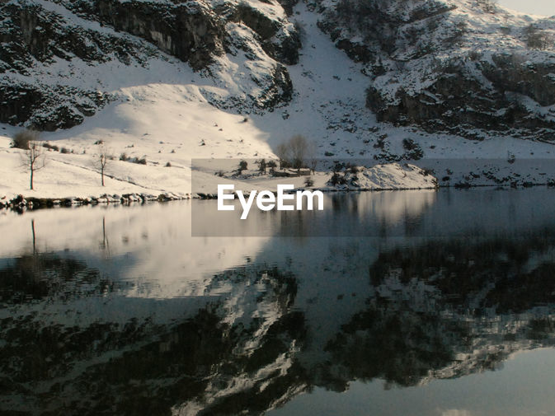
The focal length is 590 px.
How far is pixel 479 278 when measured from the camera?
16.9m

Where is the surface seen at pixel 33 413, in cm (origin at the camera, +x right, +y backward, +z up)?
(-328, -858, -280)

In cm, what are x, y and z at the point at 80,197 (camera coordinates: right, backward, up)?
(-1826, -5826, 102)

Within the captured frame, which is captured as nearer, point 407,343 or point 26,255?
point 407,343

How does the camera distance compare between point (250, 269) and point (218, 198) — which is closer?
point (250, 269)

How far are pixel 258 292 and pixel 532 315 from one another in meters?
7.00

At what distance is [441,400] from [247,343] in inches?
168

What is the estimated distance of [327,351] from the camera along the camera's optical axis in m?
10.7

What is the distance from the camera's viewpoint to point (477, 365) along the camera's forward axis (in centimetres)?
964

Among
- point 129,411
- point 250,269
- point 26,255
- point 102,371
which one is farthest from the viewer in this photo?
point 26,255

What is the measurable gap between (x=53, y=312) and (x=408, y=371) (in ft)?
29.0

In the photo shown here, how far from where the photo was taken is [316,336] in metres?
11.7

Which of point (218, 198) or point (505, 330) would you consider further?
point (218, 198)

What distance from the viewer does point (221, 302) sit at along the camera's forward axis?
14934 mm

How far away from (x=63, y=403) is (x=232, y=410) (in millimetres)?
2471

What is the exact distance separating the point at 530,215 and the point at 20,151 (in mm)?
53561

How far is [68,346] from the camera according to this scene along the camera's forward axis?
38.4 ft

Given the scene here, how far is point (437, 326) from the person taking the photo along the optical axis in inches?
473

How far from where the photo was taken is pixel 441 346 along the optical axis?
1072 centimetres

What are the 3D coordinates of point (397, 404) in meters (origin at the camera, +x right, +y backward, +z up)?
(1.71, -8.22, -2.78)

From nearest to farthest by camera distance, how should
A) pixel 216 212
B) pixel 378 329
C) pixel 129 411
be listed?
pixel 129 411, pixel 378 329, pixel 216 212

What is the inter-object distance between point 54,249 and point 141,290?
10.3 m

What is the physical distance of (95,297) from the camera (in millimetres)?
15924
